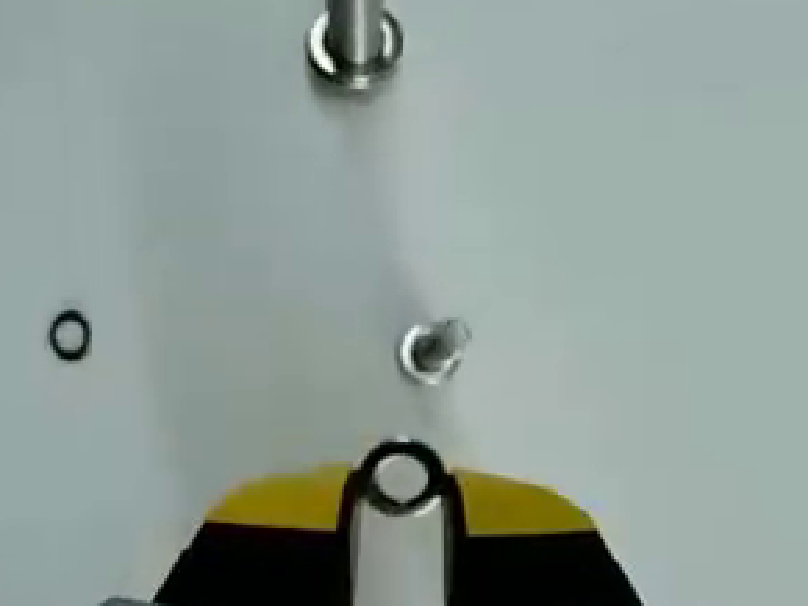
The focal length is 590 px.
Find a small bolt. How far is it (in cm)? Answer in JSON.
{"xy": [434, 346], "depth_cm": 19.5}
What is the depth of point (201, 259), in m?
0.202
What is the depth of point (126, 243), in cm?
20.3
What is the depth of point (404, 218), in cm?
20.8
